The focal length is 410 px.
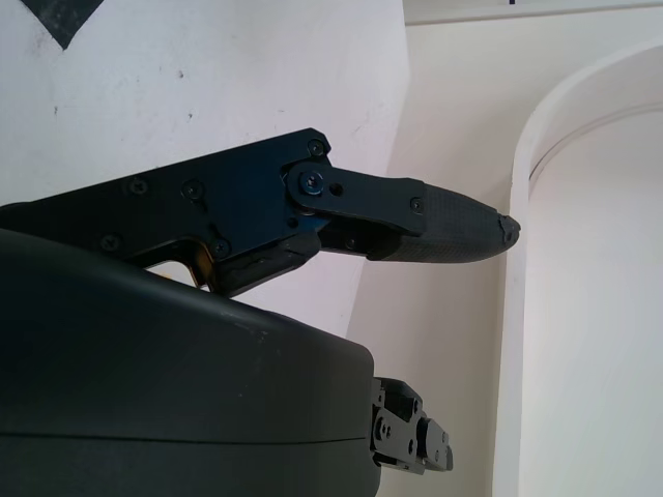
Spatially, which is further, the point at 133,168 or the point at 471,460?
the point at 471,460

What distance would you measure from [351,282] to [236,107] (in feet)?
1.271

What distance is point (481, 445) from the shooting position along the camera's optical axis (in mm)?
682

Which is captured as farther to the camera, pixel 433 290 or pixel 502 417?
pixel 433 290

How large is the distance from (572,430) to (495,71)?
87.4 centimetres

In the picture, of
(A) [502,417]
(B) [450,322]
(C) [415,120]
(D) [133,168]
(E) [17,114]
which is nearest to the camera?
(E) [17,114]

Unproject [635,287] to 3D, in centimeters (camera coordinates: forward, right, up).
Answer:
(73.8, 54.0, -6.9)

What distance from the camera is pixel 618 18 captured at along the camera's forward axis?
3.434ft

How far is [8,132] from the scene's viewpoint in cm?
16.7

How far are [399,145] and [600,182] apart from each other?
451mm

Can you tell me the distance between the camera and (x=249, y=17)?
323mm

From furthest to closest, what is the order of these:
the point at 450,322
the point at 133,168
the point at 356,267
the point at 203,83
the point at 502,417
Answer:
1. the point at 450,322
2. the point at 356,267
3. the point at 502,417
4. the point at 203,83
5. the point at 133,168

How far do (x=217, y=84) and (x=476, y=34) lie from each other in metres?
1.111

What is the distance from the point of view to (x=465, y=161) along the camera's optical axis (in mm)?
962

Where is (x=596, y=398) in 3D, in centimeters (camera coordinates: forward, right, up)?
(66.9, 42.5, -24.7)

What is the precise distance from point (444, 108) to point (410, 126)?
4.21 inches

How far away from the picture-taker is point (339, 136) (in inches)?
21.06

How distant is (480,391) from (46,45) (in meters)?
0.748

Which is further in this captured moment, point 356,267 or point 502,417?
point 356,267

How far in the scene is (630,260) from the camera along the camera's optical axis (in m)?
0.767

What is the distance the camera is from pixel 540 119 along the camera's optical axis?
873 mm

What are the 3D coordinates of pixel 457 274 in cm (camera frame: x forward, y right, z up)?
(83.8, 24.1, -5.2)

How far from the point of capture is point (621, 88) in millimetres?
892
